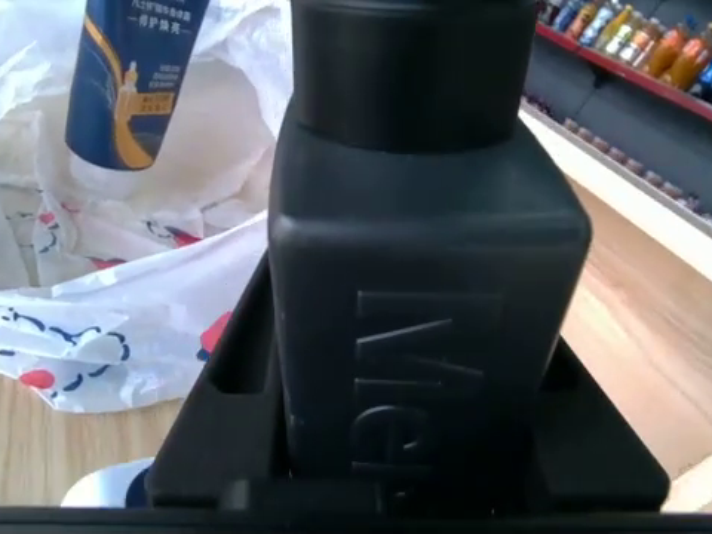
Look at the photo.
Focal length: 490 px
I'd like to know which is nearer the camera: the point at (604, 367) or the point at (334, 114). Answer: The point at (334, 114).
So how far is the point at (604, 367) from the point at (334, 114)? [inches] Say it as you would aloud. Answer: Seventeen inches.
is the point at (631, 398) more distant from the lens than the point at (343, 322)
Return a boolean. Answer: True
